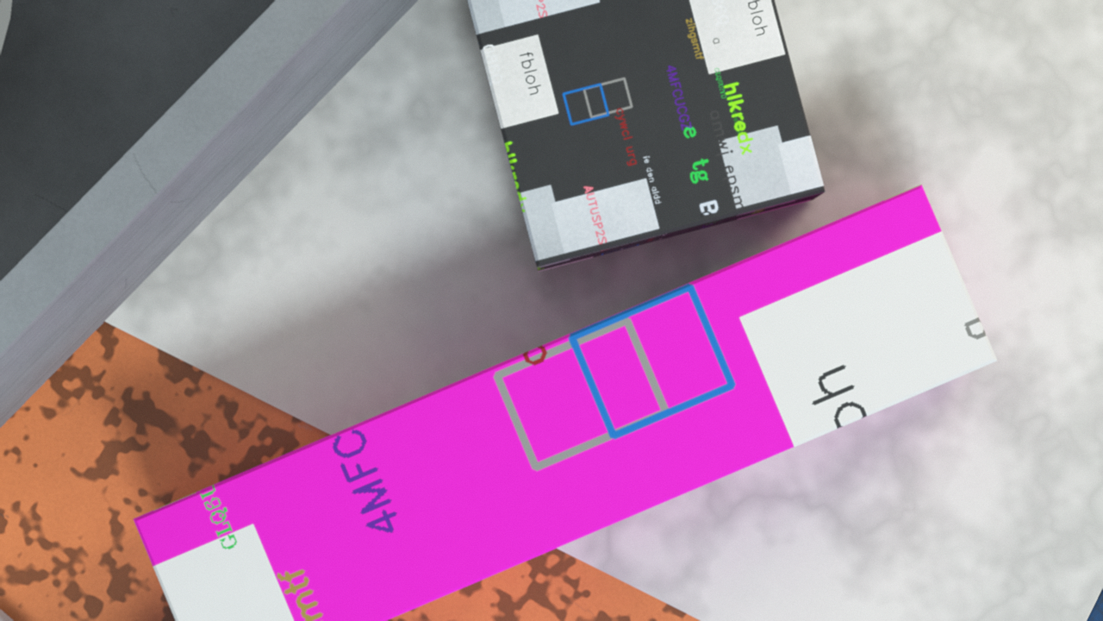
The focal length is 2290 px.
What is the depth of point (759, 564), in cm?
58.7
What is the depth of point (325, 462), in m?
0.552
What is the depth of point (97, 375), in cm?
58.9
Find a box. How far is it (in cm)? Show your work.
Position in the image: (580, 429)
Edge pixels: (171, 607), (959, 272)
Size in pixels = √((959 - 171)² + (607 - 272)²) = 856 px
Actual size ≈ 20.6 cm
Distance from the camera = focal length × actual size / size in pixels = 2290 × 20.6 / 856 = 55.1 cm
